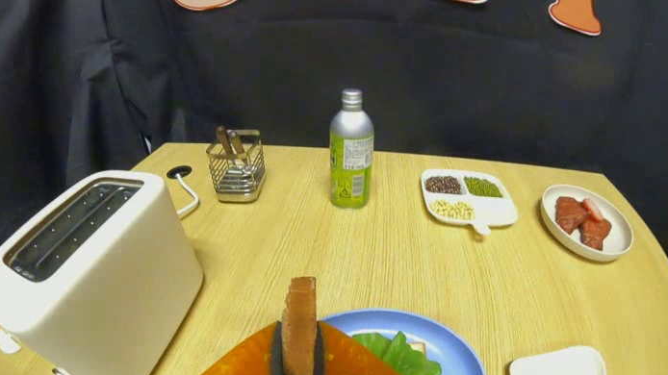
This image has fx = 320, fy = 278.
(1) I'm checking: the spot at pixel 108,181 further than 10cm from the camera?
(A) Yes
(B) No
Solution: A
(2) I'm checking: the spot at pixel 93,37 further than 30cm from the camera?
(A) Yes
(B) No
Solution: A
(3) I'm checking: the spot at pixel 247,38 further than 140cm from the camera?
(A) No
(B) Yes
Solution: A
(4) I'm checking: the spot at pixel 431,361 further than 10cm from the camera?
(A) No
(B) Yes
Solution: B
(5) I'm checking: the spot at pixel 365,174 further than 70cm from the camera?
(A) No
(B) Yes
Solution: A
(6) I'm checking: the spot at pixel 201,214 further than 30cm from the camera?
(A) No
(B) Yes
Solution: B
